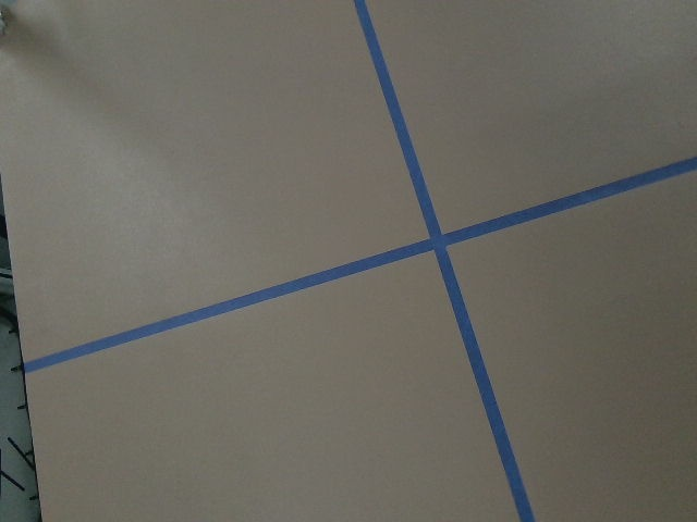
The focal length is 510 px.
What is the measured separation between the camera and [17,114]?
1.743ft

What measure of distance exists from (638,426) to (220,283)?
34.8 centimetres

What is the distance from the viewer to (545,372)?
0.383m

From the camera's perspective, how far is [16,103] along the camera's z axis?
0.534m

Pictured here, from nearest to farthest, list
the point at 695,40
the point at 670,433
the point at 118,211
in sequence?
the point at 670,433 < the point at 695,40 < the point at 118,211

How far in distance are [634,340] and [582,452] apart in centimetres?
9.1

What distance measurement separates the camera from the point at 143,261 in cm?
46.9

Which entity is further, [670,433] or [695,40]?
[695,40]

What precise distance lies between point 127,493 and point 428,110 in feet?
1.374

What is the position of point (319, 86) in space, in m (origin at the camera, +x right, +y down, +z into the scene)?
(-0.027, -0.163, 0.465)

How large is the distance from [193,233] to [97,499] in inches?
9.69

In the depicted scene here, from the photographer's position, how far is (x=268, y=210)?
453mm

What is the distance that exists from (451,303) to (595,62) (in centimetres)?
23.3

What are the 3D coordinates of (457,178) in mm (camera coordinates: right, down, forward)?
(91, -71, 423)

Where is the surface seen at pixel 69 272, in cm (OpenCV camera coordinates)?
(-26.8, 0.8, 48.4)

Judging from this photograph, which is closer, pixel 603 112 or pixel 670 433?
pixel 670 433

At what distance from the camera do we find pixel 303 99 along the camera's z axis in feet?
1.528

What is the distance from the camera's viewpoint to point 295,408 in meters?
0.416

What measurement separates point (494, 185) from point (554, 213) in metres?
0.052

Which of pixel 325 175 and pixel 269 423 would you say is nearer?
pixel 269 423

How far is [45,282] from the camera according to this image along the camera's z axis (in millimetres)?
487

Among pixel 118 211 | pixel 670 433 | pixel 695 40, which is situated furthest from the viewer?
pixel 118 211

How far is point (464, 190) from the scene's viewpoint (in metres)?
0.420
